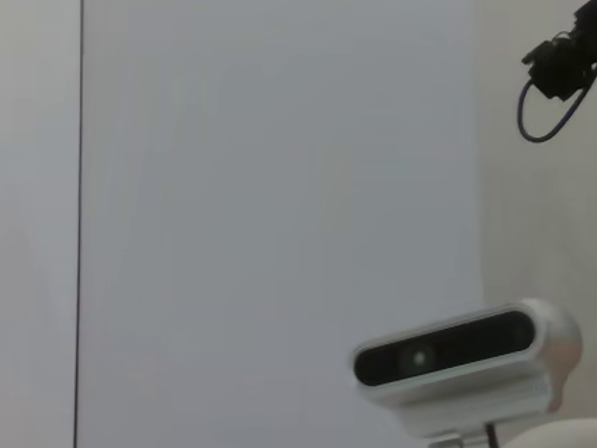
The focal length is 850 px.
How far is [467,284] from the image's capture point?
2.584 ft

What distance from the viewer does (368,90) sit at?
816 millimetres

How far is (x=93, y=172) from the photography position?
32.24 inches

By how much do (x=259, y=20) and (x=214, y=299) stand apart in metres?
0.274

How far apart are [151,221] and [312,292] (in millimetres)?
169

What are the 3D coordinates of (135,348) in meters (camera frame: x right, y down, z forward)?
(-0.153, 0.118, 0.797)

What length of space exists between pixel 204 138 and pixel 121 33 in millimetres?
135

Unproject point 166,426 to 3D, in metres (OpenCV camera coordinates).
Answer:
(-0.122, 0.187, 0.787)

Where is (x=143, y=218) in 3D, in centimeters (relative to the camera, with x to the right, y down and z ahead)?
(-14.8, -0.5, 81.2)

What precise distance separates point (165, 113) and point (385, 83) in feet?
0.700

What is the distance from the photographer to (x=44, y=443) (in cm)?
73.5

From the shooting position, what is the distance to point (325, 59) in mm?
821

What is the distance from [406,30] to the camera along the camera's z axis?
0.820m

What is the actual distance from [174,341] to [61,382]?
10.8 cm

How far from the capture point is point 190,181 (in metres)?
0.815

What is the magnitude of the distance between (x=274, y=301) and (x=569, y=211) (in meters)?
0.765

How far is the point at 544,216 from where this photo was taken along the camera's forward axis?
55.45 inches

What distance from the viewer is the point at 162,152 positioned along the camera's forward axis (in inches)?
32.25
